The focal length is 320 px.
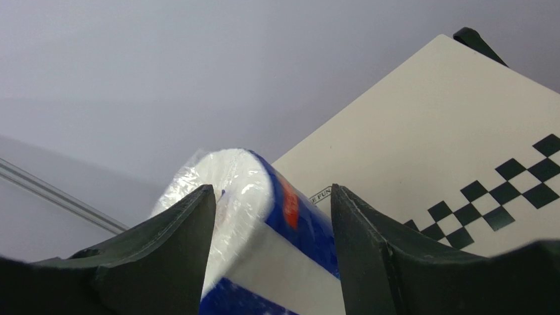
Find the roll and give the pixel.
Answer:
[276,273]

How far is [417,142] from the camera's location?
0.267m

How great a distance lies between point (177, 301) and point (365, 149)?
0.805ft

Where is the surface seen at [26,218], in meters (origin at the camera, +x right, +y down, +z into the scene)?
(-0.647, 0.156, 0.798)

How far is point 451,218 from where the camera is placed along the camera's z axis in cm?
21.3

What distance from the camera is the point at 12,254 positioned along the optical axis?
0.758 metres

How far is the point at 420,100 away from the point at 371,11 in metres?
0.148

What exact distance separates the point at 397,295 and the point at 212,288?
0.102 metres

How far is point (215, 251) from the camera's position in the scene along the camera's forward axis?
15.4cm

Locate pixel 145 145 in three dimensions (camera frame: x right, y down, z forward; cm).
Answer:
(-27.3, -2.4, 64.1)

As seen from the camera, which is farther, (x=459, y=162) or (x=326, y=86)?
(x=326, y=86)

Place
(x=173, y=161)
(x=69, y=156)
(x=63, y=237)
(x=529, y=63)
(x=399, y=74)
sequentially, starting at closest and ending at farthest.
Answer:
(x=399, y=74), (x=529, y=63), (x=173, y=161), (x=69, y=156), (x=63, y=237)

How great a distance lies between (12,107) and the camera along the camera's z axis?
2.060ft

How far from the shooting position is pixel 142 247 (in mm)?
75

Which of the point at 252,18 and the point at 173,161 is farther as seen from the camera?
the point at 173,161

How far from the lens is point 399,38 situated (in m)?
0.394

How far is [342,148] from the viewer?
0.330 metres

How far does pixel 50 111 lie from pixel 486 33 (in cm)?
73.6
